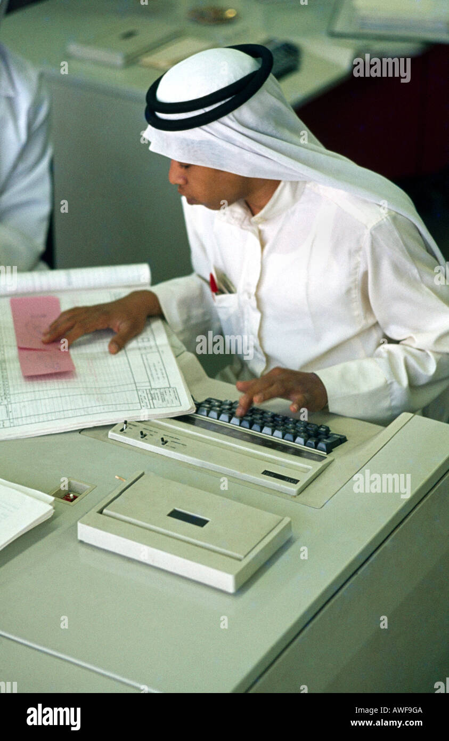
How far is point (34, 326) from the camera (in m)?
1.54
